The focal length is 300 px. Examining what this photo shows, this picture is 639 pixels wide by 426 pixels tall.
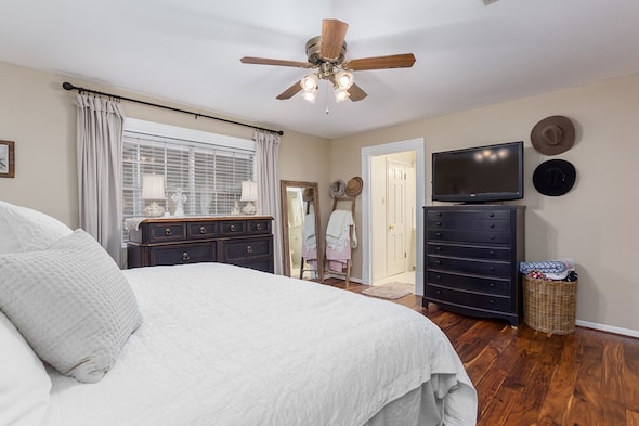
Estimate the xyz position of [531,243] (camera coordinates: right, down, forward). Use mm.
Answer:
(2341, 335, 3372)

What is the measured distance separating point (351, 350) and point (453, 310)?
2910 millimetres

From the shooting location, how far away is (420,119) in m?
4.17

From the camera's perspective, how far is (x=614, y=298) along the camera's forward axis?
2918mm

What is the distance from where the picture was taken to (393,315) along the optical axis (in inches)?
49.1

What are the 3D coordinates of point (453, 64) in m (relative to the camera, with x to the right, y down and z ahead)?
(1.13, -1.25, 2.57)

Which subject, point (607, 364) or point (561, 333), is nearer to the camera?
point (607, 364)

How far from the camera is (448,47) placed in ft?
7.52

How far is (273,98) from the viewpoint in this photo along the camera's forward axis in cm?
331

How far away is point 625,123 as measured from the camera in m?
2.86

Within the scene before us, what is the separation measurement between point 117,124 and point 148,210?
90 centimetres

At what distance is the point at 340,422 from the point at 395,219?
4853mm

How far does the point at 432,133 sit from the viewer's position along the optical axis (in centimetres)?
409

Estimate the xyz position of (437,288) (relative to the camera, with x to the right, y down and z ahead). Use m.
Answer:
(1.37, 0.88, 3.56)

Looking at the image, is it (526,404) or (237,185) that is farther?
(237,185)

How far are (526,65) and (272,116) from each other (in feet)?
9.02

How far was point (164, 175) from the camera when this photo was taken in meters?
3.45

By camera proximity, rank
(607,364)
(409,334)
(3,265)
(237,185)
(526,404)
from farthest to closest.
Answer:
1. (237,185)
2. (607,364)
3. (526,404)
4. (409,334)
5. (3,265)

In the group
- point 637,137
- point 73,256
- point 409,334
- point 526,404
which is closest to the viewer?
point 73,256

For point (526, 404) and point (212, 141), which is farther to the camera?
point (212, 141)

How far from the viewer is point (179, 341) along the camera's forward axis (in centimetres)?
97

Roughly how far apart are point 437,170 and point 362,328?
3.07 m

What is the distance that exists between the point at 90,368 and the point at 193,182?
316 cm
